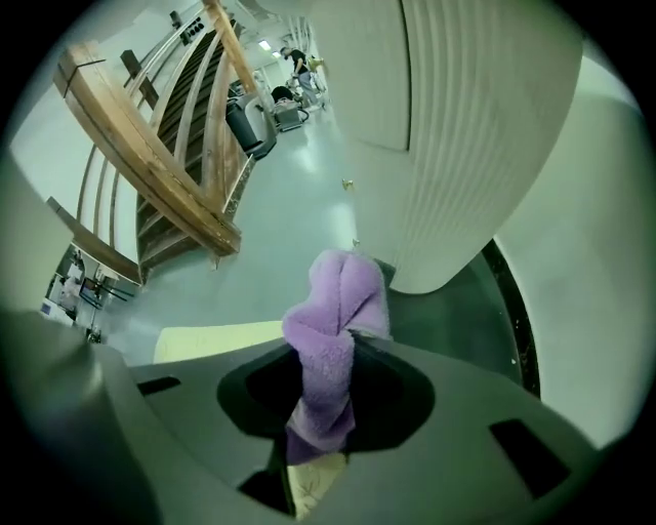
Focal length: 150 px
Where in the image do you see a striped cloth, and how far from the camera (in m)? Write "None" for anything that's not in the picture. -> None
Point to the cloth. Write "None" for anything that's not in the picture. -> x=333, y=337
